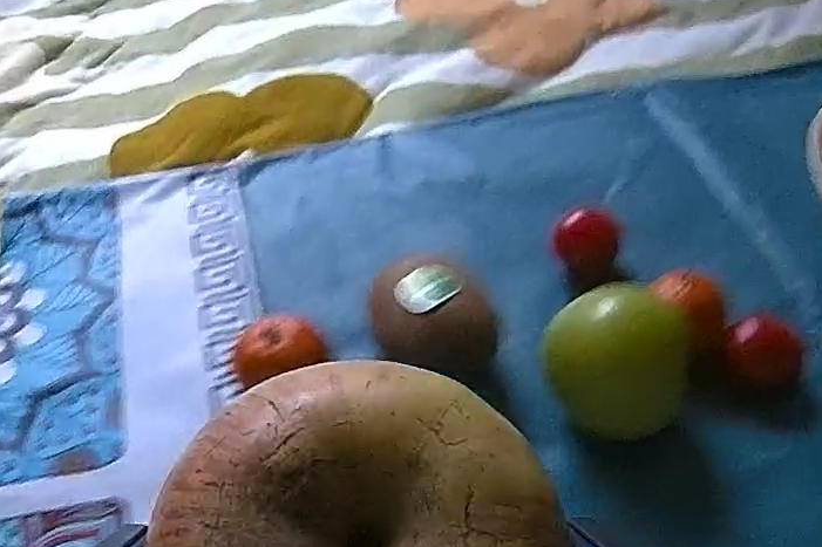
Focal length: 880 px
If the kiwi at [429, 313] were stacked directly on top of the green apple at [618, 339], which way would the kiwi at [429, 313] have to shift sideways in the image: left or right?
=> right
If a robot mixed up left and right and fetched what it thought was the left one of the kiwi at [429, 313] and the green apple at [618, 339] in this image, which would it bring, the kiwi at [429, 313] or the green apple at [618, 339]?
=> the green apple
